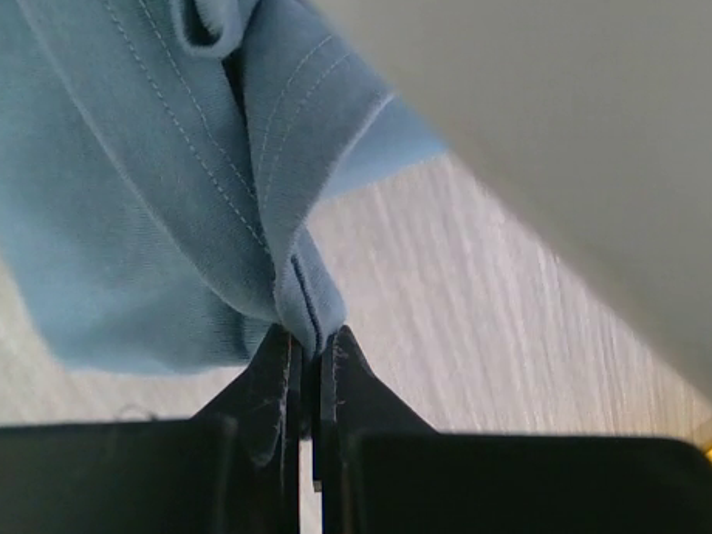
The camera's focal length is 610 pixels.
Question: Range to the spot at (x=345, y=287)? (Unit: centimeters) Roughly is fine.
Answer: 25

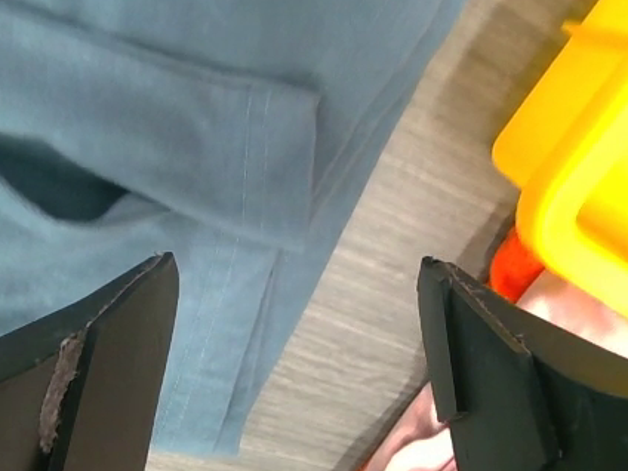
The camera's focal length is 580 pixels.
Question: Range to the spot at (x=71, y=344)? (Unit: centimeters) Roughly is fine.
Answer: 9

